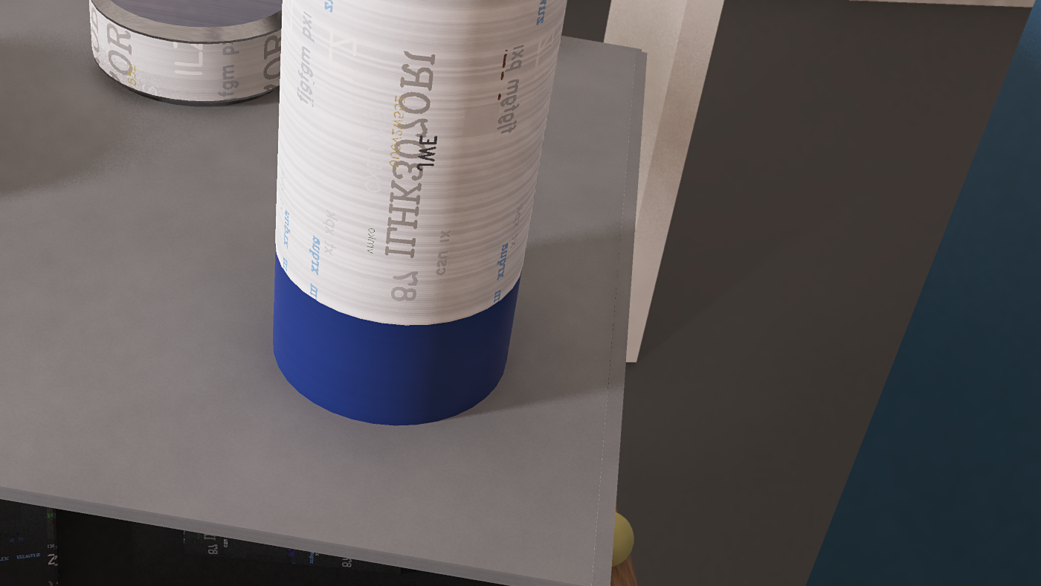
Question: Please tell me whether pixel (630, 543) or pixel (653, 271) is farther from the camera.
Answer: pixel (653, 271)

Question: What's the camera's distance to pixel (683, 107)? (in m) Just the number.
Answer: 2.01

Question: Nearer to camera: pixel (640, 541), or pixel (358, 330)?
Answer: pixel (358, 330)

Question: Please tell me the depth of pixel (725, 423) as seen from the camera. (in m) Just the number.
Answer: 2.23

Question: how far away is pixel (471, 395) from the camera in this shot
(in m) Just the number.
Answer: 0.43

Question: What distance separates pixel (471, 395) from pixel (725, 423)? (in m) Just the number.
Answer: 1.84

